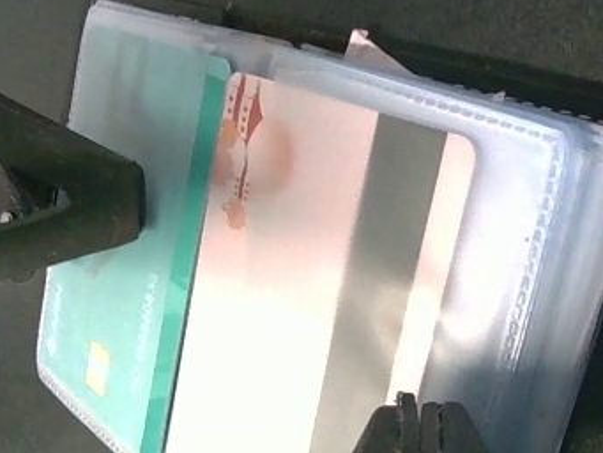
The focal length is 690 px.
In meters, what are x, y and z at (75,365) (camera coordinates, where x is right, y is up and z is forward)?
(-0.052, -0.032, 0.172)

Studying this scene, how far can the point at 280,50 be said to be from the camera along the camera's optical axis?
0.122 metres

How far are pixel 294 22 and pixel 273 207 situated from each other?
37 mm

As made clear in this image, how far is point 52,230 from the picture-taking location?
0.149 metres

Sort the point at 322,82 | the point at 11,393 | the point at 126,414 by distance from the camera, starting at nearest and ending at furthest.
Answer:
the point at 322,82 → the point at 126,414 → the point at 11,393

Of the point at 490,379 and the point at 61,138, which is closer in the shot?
the point at 490,379

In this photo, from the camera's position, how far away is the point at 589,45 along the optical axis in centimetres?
8.9

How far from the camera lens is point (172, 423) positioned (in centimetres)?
14.4

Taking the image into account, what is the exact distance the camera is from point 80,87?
17.2cm

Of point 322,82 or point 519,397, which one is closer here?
point 519,397

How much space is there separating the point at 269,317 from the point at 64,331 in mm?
74

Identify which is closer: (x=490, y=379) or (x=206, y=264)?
(x=490, y=379)

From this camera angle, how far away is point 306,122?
11.3cm

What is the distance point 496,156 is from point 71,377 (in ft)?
0.407

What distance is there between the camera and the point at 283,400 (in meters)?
0.119

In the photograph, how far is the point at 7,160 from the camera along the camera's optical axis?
0.144 metres

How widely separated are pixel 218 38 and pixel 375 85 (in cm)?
4.4

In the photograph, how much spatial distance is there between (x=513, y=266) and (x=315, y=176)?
0.124 feet

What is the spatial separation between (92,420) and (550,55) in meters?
0.130

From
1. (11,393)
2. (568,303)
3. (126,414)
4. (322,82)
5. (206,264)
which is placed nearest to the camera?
(568,303)

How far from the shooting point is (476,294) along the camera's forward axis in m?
0.091

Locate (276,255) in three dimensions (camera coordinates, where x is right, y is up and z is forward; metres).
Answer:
(-0.004, -0.005, 0.119)

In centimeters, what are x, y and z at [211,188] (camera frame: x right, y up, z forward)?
(-1.6, 0.7, 13.2)
